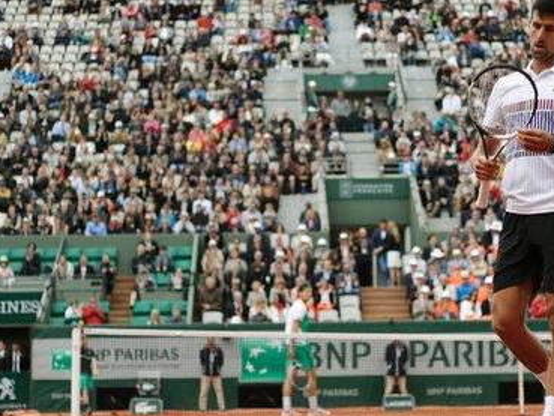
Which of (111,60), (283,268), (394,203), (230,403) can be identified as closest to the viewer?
(230,403)

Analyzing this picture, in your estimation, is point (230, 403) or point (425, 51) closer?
point (230, 403)

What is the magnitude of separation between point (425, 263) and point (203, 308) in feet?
16.2

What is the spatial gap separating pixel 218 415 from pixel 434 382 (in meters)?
4.14

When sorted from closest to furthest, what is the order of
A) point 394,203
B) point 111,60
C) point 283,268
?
1. point 283,268
2. point 394,203
3. point 111,60

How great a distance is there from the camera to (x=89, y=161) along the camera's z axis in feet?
117

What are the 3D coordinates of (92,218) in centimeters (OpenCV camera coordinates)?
(-402, 23, 3273)

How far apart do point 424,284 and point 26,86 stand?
49.9 ft

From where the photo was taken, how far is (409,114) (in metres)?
39.4

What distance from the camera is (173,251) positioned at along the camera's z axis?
103 feet

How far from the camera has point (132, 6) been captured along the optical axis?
45.7 m

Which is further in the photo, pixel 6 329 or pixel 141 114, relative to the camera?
pixel 141 114

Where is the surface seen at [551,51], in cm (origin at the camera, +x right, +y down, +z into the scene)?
(151, -86, 822)

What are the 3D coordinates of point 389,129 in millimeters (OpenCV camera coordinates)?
(2822, -1957, 37484)

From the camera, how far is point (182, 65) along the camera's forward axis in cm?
4157

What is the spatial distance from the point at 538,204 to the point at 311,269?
22207 mm

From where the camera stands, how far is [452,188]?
112 feet

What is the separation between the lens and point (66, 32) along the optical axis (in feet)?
145

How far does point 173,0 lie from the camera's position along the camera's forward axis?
46.2 metres

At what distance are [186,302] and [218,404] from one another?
15.9ft

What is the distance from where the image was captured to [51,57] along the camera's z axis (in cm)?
4304

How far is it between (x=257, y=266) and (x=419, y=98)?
12.4m

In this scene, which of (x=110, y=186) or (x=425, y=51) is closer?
(x=110, y=186)
